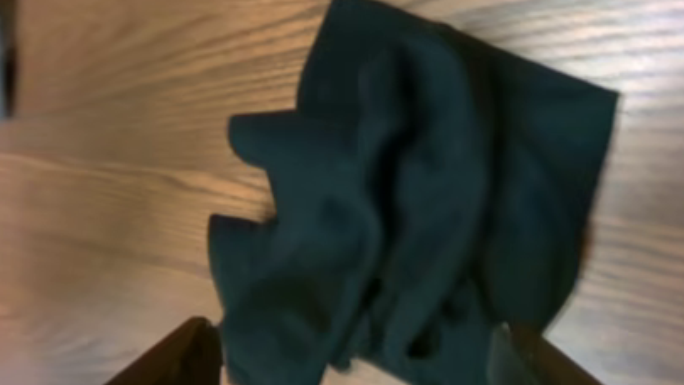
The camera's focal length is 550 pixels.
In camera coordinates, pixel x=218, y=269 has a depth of 0.376 metres.
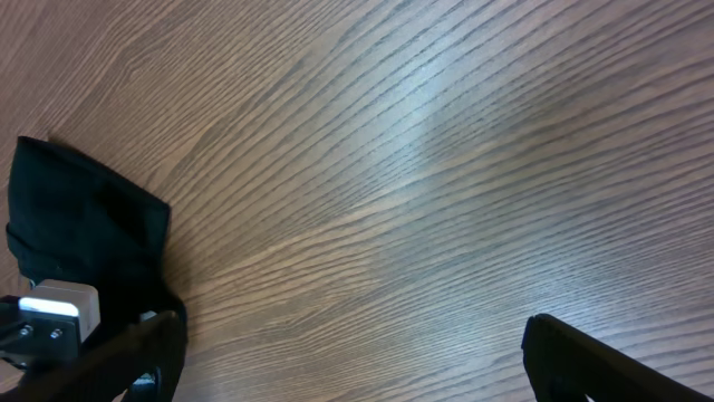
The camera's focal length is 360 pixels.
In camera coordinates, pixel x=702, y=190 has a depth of 0.220 metres.
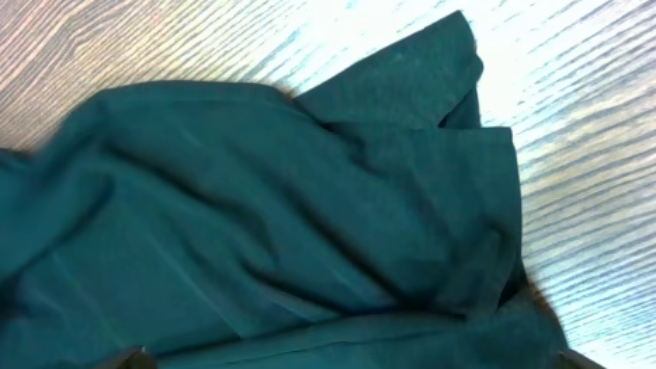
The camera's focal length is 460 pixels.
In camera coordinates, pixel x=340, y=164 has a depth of 0.281 metres.
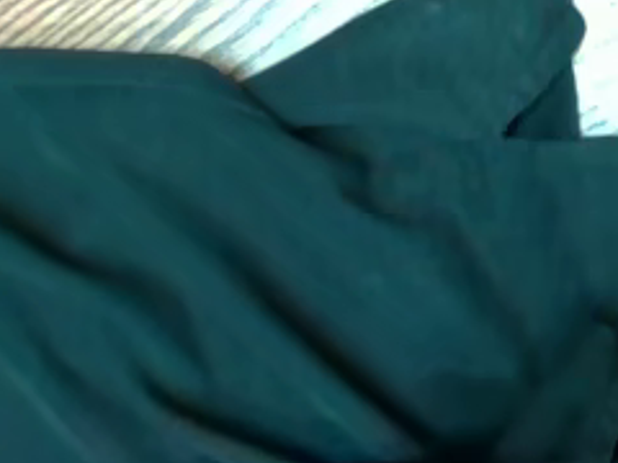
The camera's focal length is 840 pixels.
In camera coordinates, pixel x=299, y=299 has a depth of 0.292 metres.
